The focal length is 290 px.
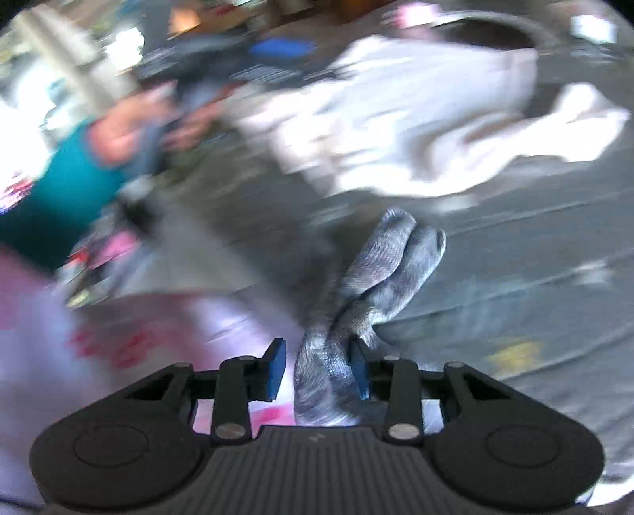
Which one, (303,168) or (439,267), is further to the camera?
(303,168)

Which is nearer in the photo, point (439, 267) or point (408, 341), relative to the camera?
point (408, 341)

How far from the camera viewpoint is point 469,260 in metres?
0.20

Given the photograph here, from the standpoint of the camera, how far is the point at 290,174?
0.952 ft

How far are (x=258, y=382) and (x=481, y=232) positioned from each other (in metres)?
0.20

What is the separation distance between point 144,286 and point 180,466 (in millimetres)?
271

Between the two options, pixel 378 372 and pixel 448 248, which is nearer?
pixel 378 372

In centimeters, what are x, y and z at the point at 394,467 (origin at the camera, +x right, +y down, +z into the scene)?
(1.4, 3.5, 4.4)

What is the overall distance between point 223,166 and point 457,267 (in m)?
0.28

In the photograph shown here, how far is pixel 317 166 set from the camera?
0.913 ft

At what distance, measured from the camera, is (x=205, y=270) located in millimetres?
253

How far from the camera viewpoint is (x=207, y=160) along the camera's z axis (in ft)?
1.15

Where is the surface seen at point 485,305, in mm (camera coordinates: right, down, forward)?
(116, 22, 179)

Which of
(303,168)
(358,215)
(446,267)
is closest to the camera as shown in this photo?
(446,267)

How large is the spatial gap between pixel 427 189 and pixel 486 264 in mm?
81

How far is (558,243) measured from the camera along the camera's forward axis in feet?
0.60

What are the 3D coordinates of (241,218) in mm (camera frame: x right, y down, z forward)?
(-72, -53, 274)

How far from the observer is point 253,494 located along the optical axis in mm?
37

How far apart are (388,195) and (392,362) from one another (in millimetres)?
183

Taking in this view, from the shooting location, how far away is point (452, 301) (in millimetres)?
187

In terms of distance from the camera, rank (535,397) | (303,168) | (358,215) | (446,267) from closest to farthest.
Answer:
(535,397)
(446,267)
(358,215)
(303,168)

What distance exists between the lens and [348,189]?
0.26m

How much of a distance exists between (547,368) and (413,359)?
3.86 inches
